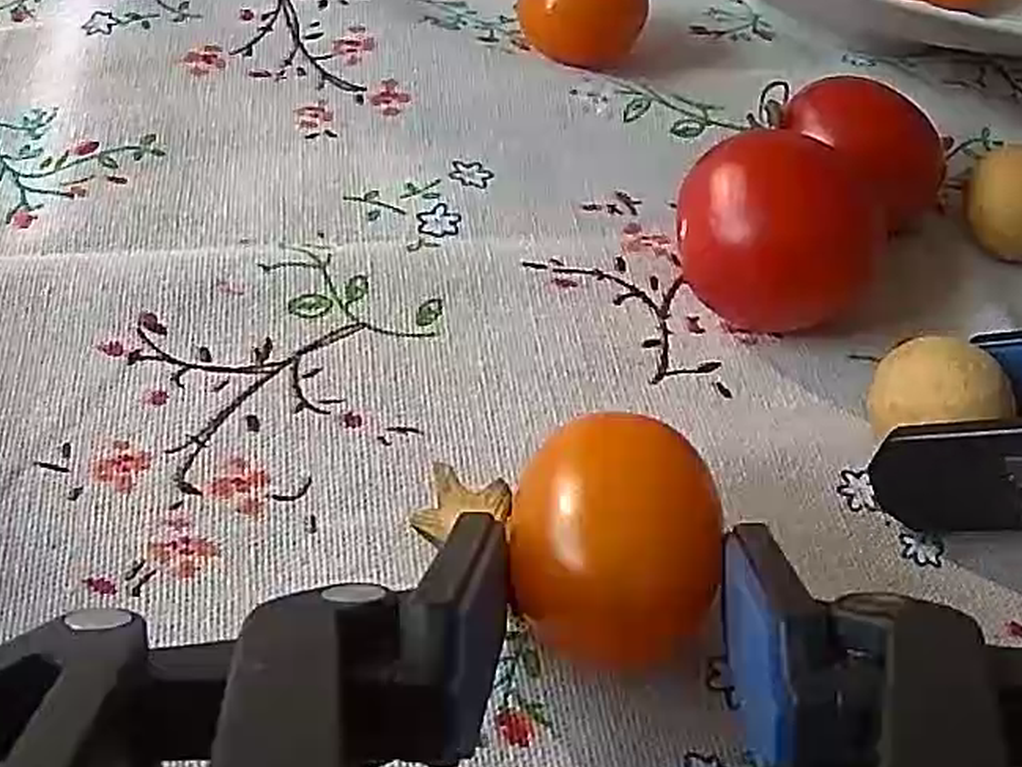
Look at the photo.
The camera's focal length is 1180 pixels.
Hmm, which would you say is smaller in real life, the tan round fruit at (x=1018, y=189) or the red tomato at (x=781, y=226)?
The tan round fruit.
camera frame: the location of the orange tomato at (x=614, y=537) relative to the red tomato at (x=781, y=226), as left/right, up/down, forward/back distances? I need it in inches.
Left by 1.2 in, down by 1.6 in, back by 2.6 in.
Keeping the orange tomato at (x=614, y=537) where it is, which way must the tan round fruit at (x=1018, y=189) be moved to reach it, right or left?
Left.
Is the orange tomato at (x=614, y=537) farther from the camera or closer to it than the tan round fruit at (x=1018, y=189)?
Closer.
In the image, is the tan round fruit at (x=1018, y=189) up or down from the orange tomato at (x=614, y=537)?
Up.
